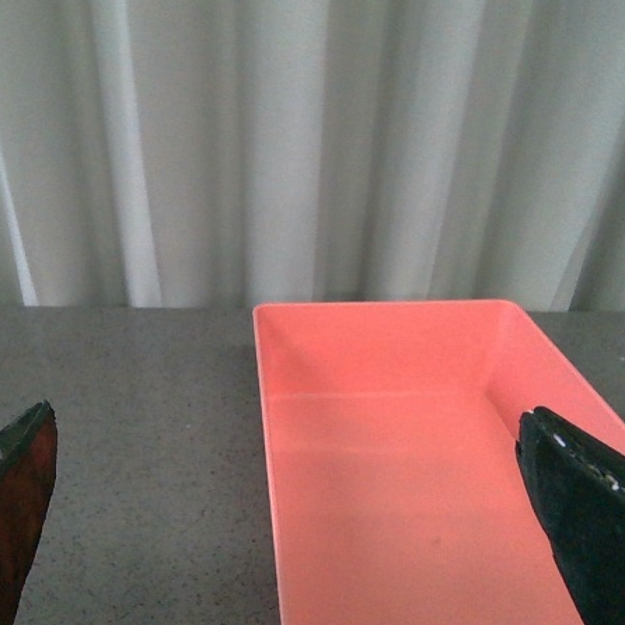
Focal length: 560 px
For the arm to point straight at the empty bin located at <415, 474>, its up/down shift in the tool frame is 29.5 cm down.
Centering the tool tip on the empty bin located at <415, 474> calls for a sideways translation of 14.5 cm to the right.
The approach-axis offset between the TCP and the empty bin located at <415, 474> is 25.5 cm.
